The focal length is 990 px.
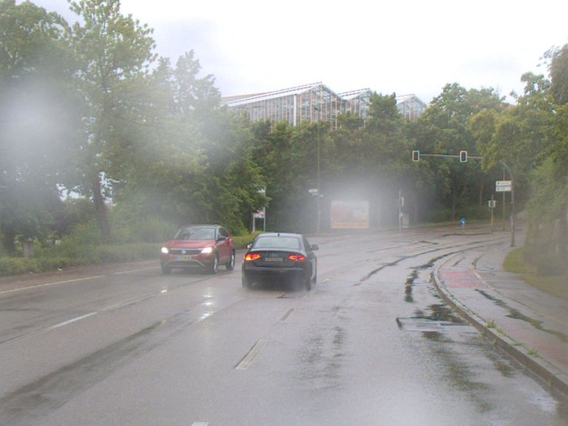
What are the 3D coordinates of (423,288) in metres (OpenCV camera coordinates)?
(3.74, 1.94, 26.38)

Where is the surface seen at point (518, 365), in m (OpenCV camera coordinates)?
(2.81, 1.75, 11.64)

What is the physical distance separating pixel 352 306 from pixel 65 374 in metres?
10.4

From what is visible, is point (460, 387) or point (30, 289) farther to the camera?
point (30, 289)

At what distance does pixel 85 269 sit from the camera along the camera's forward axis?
104 feet

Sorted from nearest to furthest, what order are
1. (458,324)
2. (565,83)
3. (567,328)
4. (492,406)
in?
(492,406)
(567,328)
(458,324)
(565,83)

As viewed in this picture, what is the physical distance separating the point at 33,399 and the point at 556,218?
29.1 metres

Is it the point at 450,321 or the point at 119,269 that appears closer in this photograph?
the point at 450,321

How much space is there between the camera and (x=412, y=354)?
12294mm

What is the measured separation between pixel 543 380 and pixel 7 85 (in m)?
24.5

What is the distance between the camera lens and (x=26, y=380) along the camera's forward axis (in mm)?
9642

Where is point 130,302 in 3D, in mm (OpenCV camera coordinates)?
(-3036, 1687, 19885)

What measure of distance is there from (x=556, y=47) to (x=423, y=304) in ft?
26.8

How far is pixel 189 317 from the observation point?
16.6 m

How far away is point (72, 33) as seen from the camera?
36.1m

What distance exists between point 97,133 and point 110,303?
21.3m

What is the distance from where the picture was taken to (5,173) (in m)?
32.7

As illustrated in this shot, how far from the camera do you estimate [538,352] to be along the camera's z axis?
11.5m

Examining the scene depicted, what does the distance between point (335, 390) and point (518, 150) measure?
13943 mm

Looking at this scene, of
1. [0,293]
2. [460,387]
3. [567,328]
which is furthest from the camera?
[0,293]

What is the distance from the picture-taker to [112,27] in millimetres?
36703

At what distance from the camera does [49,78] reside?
3382cm

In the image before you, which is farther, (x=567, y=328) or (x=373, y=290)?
(x=373, y=290)
